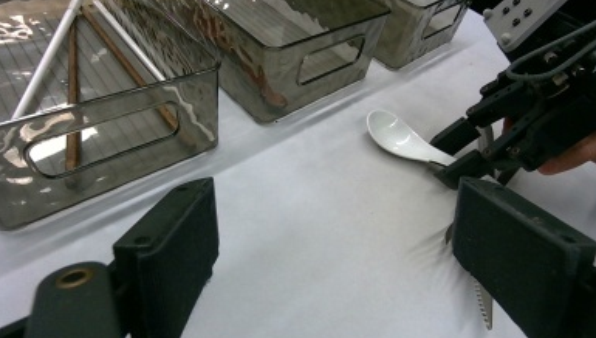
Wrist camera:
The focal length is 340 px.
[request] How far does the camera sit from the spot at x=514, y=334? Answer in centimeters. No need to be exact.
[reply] 21 cm.
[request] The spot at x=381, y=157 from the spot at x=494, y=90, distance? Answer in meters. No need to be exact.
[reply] 0.11 m.
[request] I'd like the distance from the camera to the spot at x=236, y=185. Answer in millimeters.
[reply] 256 mm.
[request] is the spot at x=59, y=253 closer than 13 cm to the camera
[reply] No.
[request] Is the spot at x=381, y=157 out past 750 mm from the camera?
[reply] No.
